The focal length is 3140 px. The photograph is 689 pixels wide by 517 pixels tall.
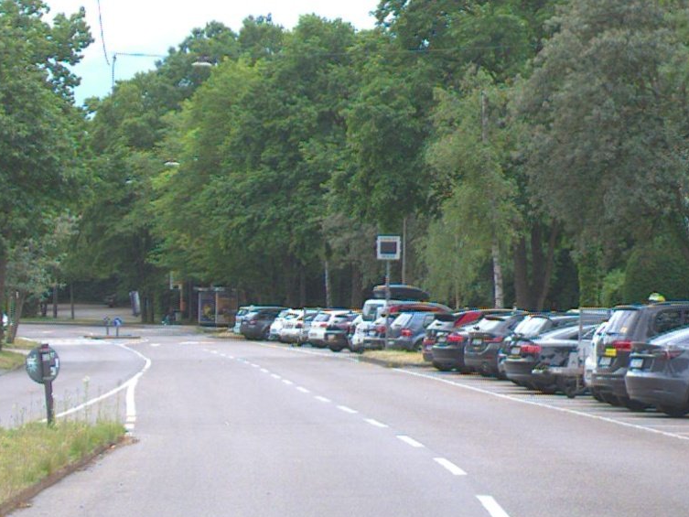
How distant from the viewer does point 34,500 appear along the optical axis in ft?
70.3

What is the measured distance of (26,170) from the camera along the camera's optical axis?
7954 centimetres

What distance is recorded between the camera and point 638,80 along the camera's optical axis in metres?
66.0

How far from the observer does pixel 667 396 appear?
44158mm

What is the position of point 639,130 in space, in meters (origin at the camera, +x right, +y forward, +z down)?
(6.19, 65.78, -2.67)

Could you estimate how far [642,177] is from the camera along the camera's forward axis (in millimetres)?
66266

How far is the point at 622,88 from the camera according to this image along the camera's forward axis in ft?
216

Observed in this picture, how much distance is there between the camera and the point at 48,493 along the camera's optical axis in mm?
22415

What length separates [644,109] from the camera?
65555 mm

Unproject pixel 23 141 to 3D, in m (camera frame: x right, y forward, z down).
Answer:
(-8.12, 79.55, -2.94)

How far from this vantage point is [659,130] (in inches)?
2619
